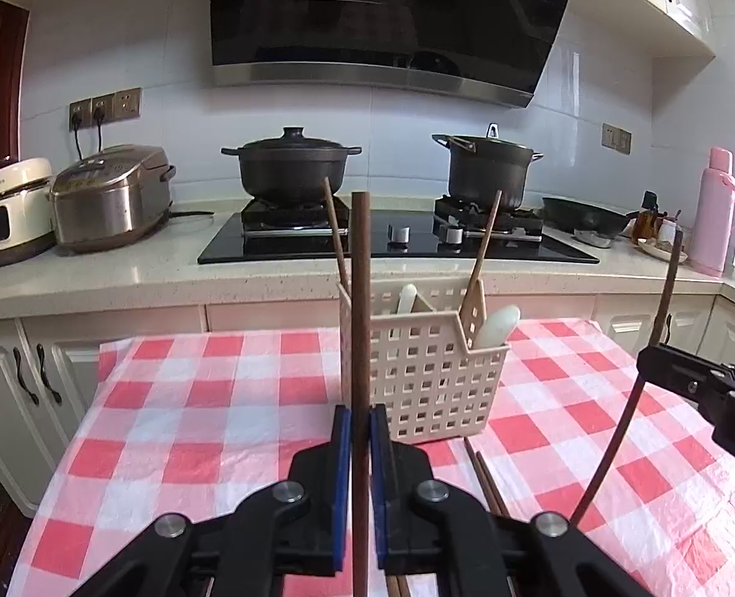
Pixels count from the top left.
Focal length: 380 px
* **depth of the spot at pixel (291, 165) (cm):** 68.8
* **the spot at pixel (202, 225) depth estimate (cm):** 85.6
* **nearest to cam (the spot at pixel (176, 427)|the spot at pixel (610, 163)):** spot at pixel (176, 427)
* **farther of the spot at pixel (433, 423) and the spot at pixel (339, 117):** spot at pixel (339, 117)
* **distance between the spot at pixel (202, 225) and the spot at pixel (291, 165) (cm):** 31.3
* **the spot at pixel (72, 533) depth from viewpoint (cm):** 20.6
